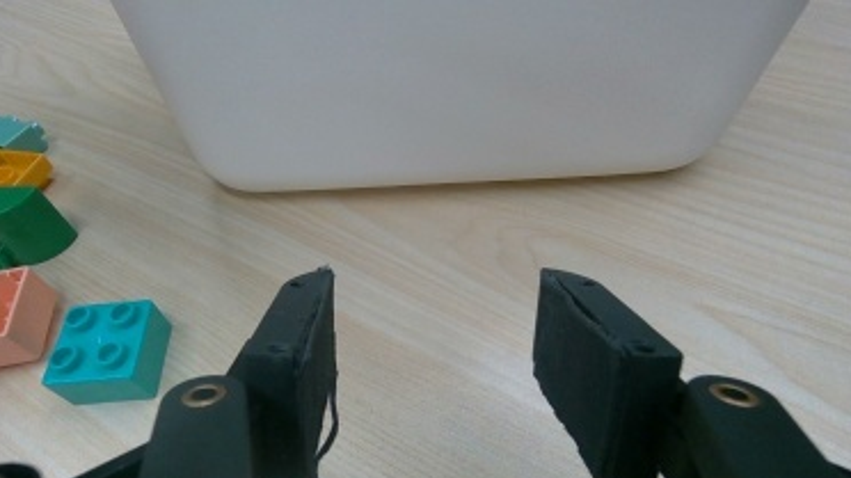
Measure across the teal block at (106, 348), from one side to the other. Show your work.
Actual size ≈ 3.6 cm
Edges: (106, 303), (106, 401)
Size in pixels = 401 − 303 = 98 px
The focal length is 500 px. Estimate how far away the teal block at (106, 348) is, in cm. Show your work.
Depth = focal length × actual size / size in pixels = 500 × 3.6 / 98 = 18.4 cm
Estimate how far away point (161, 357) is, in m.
0.187
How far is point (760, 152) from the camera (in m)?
0.239
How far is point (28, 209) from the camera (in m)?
0.207
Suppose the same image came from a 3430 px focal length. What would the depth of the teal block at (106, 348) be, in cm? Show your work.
Depth = focal length × actual size / size in pixels = 3430 × 3.6 / 98 = 126.0 cm
